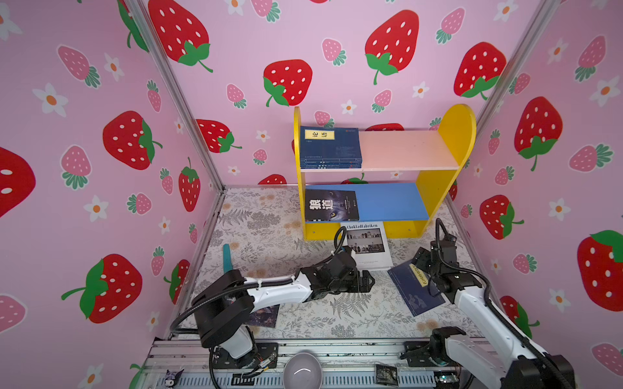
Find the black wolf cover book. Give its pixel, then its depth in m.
(322, 205), 0.953 m
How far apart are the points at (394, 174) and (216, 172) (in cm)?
90.6
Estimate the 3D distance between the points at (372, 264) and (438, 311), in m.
0.27
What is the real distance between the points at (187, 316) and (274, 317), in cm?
47.3
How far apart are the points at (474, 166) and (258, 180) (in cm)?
103.8
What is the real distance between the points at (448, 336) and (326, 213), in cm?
54.6
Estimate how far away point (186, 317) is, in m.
0.39
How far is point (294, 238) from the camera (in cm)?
104.8
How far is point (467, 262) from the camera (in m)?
0.97
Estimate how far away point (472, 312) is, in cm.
53.8
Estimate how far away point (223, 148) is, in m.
1.10
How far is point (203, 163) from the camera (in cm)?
112.5
